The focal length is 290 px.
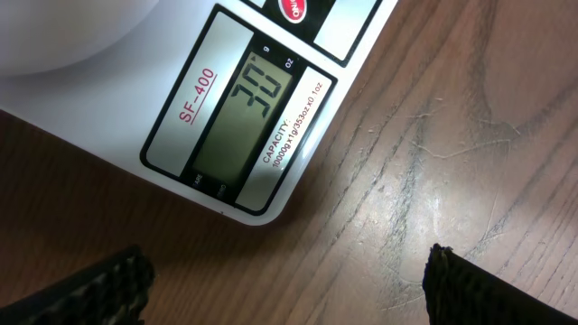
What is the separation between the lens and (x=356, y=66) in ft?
0.412

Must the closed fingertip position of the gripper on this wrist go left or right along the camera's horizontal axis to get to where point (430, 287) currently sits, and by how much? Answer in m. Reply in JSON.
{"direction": "right", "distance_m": 0.048}

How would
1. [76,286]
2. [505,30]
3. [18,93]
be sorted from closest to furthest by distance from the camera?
1. [76,286]
2. [18,93]
3. [505,30]

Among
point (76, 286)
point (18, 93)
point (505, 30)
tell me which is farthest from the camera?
point (505, 30)

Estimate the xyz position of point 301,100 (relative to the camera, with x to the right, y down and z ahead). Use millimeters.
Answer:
(4, -26, 123)

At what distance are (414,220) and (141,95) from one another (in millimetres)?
140

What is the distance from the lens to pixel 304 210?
14.6 centimetres

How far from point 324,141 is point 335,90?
27 millimetres

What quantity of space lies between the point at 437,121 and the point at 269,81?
8.8 cm

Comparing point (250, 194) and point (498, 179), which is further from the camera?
point (498, 179)

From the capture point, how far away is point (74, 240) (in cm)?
13.8

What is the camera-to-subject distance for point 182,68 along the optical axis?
112 millimetres

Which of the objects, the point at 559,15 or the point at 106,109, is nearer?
the point at 106,109

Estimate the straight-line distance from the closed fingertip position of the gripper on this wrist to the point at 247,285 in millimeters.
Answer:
64

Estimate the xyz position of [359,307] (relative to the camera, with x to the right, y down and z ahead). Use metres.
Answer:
(0.037, 0.077, 0.155)

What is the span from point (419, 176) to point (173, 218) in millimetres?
124

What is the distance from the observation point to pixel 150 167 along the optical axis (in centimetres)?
11.6

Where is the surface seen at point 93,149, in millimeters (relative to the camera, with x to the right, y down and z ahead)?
(-76, -5, 112)

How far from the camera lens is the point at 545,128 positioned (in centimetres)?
15.3

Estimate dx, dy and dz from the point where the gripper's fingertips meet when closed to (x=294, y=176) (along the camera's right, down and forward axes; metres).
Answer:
(0.003, -0.028, 0.034)

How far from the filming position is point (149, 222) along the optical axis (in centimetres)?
14.0

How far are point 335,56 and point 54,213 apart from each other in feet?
0.480

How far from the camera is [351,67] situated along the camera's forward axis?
0.125 m

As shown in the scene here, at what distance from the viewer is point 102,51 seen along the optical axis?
10.5cm

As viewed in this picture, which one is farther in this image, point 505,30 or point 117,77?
point 505,30

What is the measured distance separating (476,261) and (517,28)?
0.401ft

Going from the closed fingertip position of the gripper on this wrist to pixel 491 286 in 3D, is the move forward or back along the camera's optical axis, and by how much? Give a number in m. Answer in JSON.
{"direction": "back", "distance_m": 0.025}
